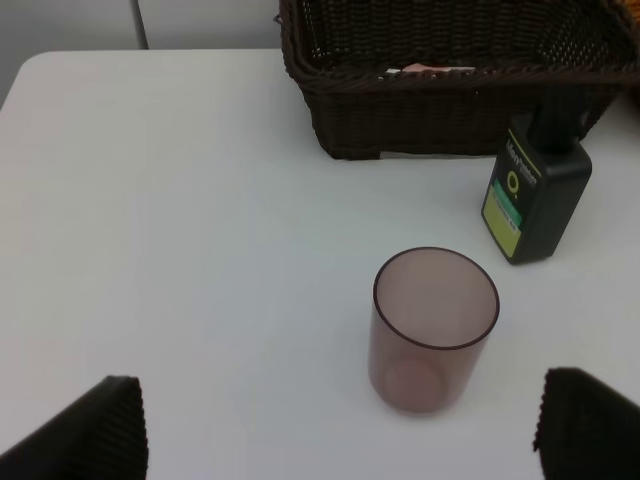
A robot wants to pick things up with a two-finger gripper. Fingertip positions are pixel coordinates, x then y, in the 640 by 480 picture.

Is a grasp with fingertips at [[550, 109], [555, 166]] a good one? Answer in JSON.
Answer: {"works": true}

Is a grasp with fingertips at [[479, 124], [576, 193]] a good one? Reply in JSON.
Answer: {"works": false, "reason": "misses"}

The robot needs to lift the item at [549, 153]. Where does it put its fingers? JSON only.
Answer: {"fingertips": [[507, 120], [597, 151]]}

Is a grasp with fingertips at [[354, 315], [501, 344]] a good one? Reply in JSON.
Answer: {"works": true}

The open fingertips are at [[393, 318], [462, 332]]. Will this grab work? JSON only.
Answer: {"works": false, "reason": "too_narrow"}

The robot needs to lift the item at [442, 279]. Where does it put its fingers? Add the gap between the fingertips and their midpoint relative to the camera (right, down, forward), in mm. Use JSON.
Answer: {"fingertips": [[354, 299], [507, 345]], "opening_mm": 90, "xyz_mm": [59, 45, 350]}

